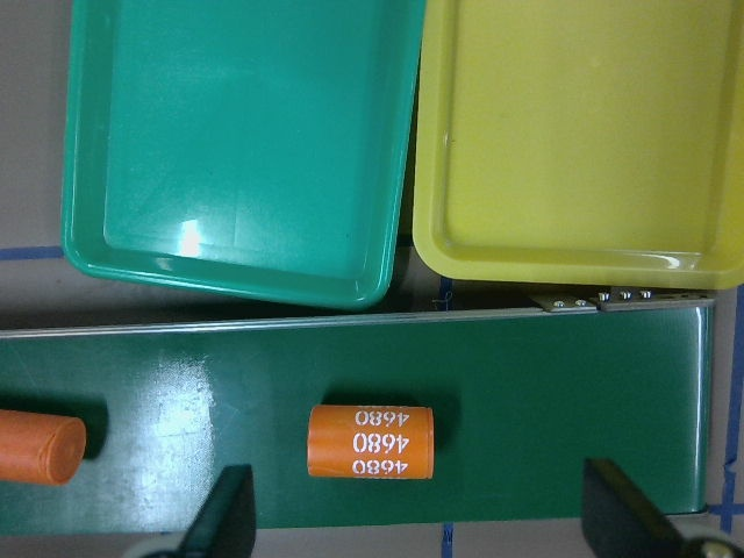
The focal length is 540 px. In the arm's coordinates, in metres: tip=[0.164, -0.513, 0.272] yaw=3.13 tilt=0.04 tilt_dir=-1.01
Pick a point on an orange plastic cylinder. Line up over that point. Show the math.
Orange plastic cylinder: at (360, 442)
Spot straight below the gripper: (400, 340)
Gap right in the image ≈ -0.027 m
Gap up in the image ≈ -0.060 m
Image right, in the arm's axes = (cos(yaw), sin(yaw)) = (cos(3.13), sin(3.13)) = (-1.000, 0.012)
Image up, in the arm's axes = (-sin(yaw), cos(yaw)) = (-0.012, -1.000)
Move = gap right · image right + gap up · image up = -0.027 · (-1.000, 0.012) + (-0.060) · (-0.012, -1.000) = (0.028, 0.060) m
Goal = tip + move = (0.164, -0.513) + (0.028, 0.060) = (0.192, -0.453) m
Distance to move = √(0.028² + 0.060²) = 0.066 m
Lined up already (within 0.02 m)? 0.066 ≥ 0.02, so no
